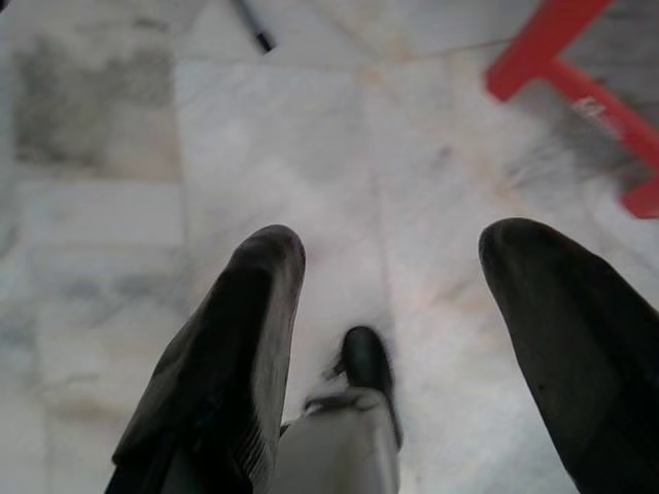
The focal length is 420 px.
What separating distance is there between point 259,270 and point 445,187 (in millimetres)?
629

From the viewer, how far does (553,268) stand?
0.244ft

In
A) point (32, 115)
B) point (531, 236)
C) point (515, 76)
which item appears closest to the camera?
point (531, 236)

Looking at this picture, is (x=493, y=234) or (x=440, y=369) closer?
(x=493, y=234)

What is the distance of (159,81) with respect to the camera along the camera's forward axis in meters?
0.763

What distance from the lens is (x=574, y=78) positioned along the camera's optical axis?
53.7 cm

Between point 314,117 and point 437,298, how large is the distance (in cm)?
35.7

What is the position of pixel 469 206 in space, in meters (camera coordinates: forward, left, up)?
(0.657, -0.219, 0.060)

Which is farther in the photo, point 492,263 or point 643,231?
point 643,231

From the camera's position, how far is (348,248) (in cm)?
66.4

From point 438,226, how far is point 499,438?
1.072 ft

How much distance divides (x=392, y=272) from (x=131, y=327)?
1.430ft

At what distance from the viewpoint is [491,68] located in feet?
2.202

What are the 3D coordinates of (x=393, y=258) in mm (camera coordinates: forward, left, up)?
(655, -100, -23)

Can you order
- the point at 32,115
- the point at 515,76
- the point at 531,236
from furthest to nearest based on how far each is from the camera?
the point at 32,115
the point at 515,76
the point at 531,236

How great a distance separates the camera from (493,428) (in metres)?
0.612

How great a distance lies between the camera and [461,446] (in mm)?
612

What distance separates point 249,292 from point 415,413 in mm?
621

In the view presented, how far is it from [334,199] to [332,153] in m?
0.077

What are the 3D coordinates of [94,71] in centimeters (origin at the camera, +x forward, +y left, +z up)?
(81.3, 46.6, 34.1)

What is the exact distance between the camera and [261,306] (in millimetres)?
66

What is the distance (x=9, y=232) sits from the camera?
0.782 meters

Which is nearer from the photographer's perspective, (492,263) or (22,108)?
(492,263)
